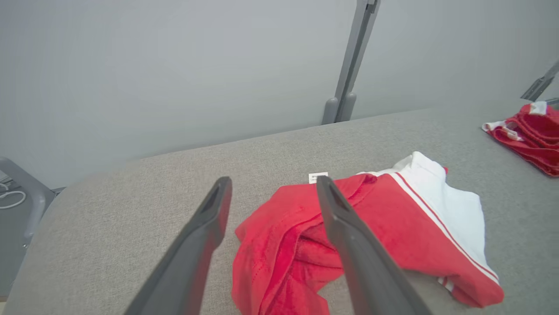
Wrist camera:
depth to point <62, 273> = 24 cm
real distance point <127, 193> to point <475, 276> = 42 cm
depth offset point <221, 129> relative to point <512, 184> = 34 cm
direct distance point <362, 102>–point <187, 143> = 59 cm
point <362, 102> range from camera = 75 cm
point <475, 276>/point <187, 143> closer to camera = point <475, 276>
